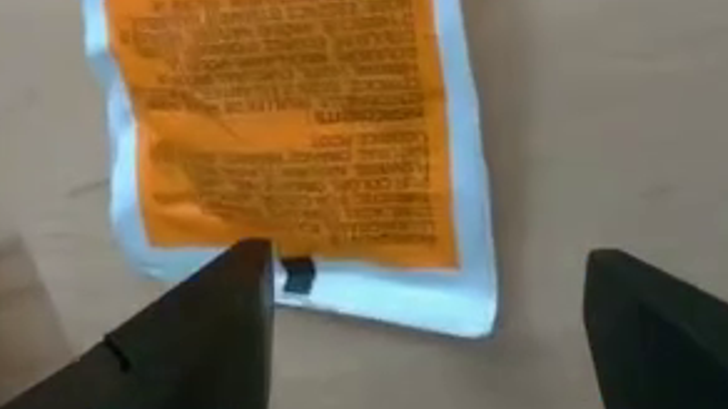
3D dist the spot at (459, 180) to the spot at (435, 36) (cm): 2.1
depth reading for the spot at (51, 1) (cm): 13.7
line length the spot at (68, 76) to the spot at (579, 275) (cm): 9.3
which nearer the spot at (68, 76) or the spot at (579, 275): spot at (579, 275)
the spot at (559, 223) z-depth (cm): 11.8
